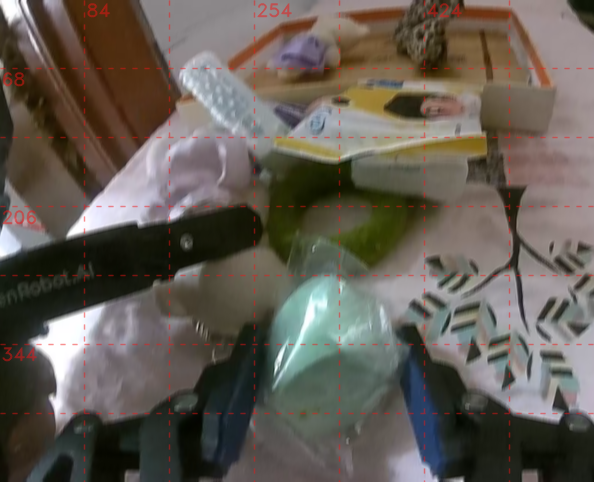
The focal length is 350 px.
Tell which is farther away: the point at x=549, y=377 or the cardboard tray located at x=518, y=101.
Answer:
The cardboard tray located at x=518, y=101.
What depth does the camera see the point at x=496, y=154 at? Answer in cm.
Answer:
Roughly 18 cm.
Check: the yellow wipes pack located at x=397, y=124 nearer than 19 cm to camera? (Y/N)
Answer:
Y.
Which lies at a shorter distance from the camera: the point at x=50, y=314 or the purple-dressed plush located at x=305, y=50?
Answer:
The point at x=50, y=314.
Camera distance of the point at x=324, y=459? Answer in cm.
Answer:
Roughly 11 cm.
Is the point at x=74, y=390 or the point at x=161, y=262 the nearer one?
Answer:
The point at x=161, y=262.
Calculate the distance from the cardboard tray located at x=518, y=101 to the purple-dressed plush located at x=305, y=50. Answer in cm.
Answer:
Roughly 19 cm.
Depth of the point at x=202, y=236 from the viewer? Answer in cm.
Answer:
Roughly 13 cm.
